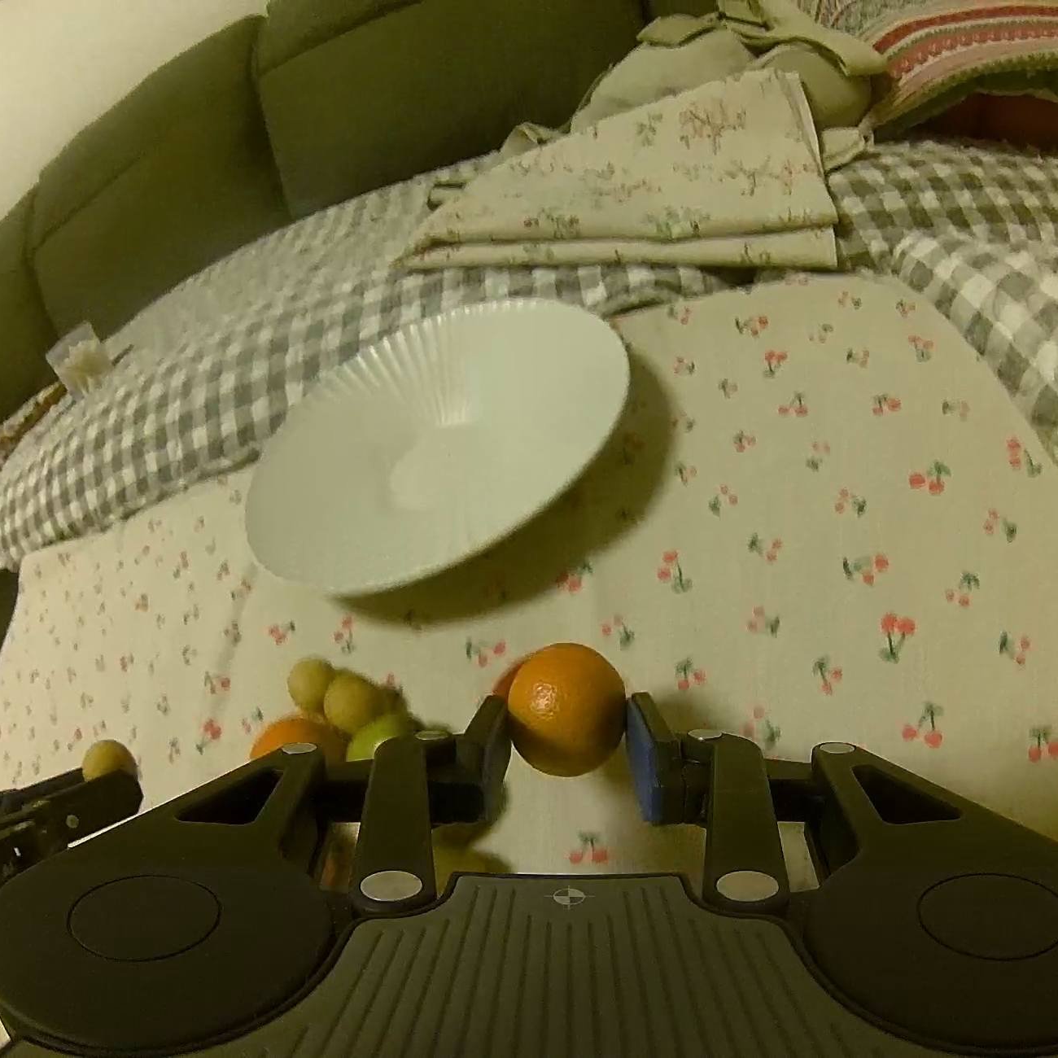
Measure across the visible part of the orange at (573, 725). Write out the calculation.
Physical size ≈ 3.1 cm
Edges: (543, 648), (591, 771)
Size in the image = √((591 - 543)² + (771 - 648)²) = 132 px
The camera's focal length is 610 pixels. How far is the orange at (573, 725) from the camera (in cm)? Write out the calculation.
Distance from the camera = focal length · physical size / size in the image = 610 · 3.1 / 132 = 14.3 cm
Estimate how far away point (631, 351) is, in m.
0.32
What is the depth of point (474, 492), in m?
0.30
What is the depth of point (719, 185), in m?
0.35
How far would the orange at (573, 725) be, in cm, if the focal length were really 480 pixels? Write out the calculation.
Distance from the camera = focal length · physical size / size in the image = 480 · 3.1 / 132 = 11.3 cm
